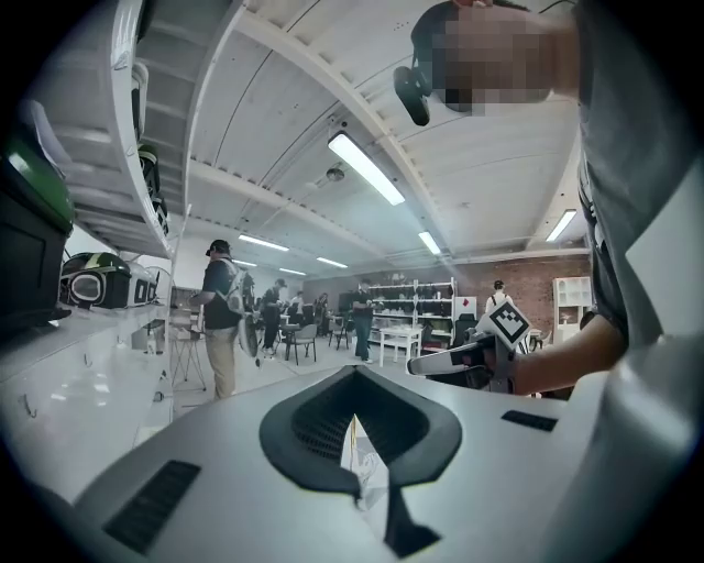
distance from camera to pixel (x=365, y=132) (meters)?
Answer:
Measured from the camera, pixel (x=365, y=132) is 1.382 m away.
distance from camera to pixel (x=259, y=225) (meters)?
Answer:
Measured from the camera, pixel (x=259, y=225) is 3.504 m away.
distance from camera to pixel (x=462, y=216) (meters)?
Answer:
Measured from the camera, pixel (x=462, y=216) is 2.638 m away.
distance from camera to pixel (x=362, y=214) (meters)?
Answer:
Measured from the camera, pixel (x=362, y=214) is 3.053 m away.
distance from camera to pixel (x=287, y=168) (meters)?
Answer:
Measured from the camera, pixel (x=287, y=168) is 1.916 m away.
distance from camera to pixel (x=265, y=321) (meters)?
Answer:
Measured from the camera, pixel (x=265, y=321) is 3.290 m away.
